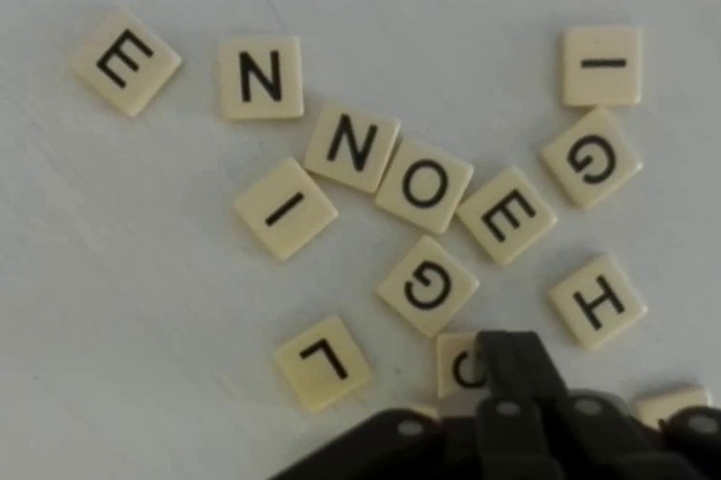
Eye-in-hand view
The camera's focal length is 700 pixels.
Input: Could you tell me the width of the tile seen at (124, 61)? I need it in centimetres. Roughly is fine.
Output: 2
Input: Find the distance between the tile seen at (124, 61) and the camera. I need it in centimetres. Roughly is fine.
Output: 16
